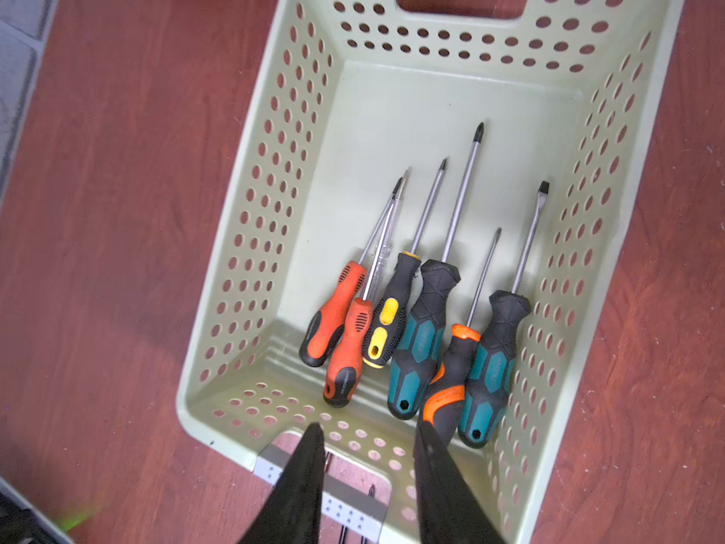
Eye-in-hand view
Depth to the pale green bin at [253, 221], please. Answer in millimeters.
About 217 mm
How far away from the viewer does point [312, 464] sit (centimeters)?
About 7.8 cm
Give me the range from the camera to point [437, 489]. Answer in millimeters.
About 68 mm
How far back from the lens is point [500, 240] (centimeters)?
About 22.3 cm
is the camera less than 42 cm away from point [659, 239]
Yes
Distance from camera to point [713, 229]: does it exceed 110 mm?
Yes
